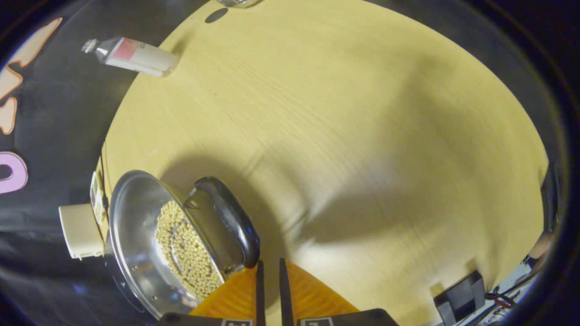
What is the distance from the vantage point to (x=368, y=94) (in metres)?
0.166

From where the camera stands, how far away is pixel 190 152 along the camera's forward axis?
0.805ft

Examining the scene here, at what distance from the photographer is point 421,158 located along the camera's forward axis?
0.145 meters

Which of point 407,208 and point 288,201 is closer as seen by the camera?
point 407,208

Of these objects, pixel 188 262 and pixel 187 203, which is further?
pixel 188 262

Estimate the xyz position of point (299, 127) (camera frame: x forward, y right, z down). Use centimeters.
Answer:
(18.9, 1.0, -3.9)

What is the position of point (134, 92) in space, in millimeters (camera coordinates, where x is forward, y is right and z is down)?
(357, -380, -221)

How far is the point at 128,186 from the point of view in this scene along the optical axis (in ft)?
0.635

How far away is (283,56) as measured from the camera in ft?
0.663

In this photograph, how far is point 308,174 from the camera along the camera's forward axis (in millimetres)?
182

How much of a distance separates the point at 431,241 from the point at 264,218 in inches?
6.67

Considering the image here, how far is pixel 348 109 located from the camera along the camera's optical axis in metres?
0.172

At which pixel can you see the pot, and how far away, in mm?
[132,236], 216 mm

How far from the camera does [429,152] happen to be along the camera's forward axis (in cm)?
14.2

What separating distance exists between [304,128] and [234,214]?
0.112 meters

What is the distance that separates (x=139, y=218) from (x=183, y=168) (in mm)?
115

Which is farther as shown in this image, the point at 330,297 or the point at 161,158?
the point at 161,158

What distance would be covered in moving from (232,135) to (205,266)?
19.6cm
